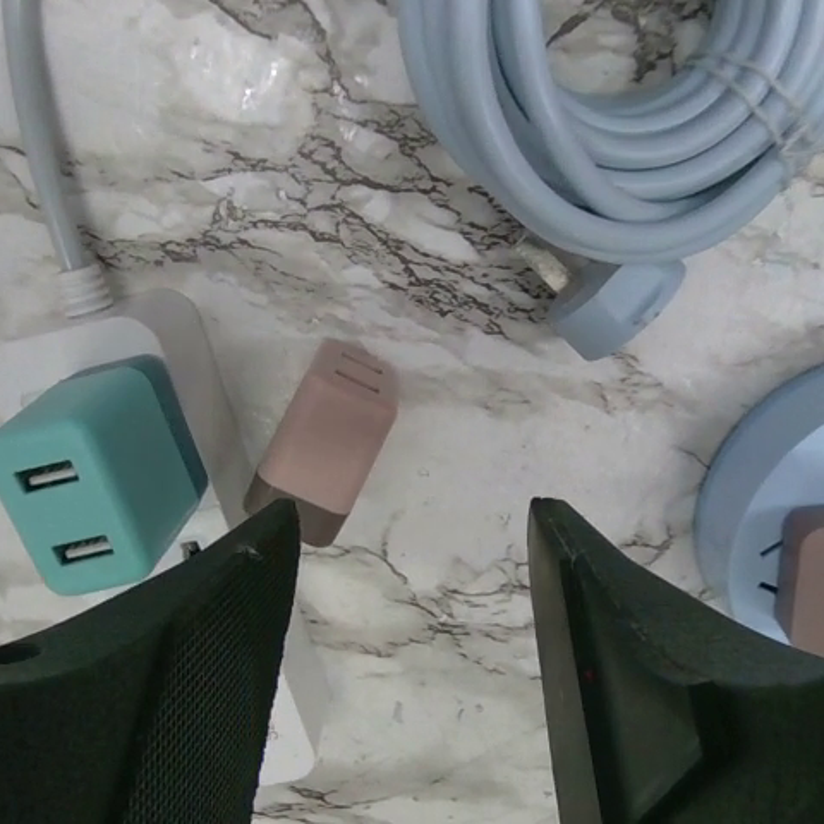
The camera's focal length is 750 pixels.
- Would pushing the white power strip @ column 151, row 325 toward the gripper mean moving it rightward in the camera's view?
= yes
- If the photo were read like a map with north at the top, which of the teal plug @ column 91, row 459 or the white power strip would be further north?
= the white power strip
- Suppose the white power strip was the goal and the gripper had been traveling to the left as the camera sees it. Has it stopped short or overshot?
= stopped short
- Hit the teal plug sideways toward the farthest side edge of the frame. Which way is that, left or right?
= right
